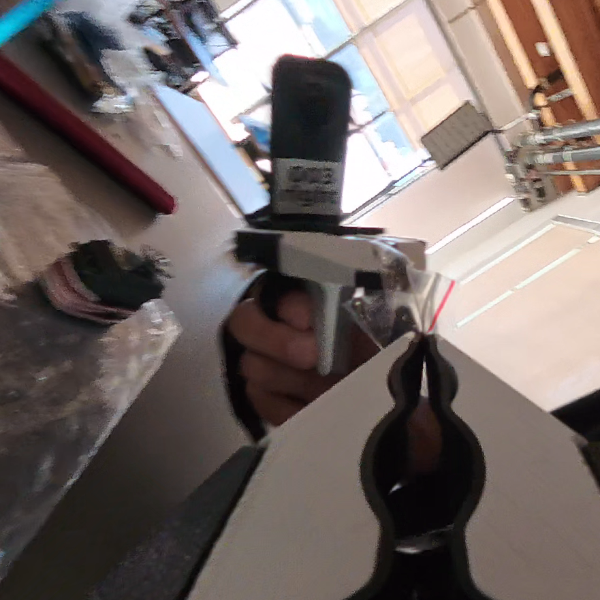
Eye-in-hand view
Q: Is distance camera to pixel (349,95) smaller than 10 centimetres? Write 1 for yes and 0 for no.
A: 0
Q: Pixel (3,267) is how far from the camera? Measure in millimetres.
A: 299
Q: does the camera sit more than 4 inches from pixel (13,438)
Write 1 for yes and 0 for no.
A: 1
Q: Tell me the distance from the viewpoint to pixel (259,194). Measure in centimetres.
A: 304.2
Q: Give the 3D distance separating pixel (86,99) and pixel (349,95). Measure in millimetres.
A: 316
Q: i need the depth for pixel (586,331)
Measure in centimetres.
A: 307.8
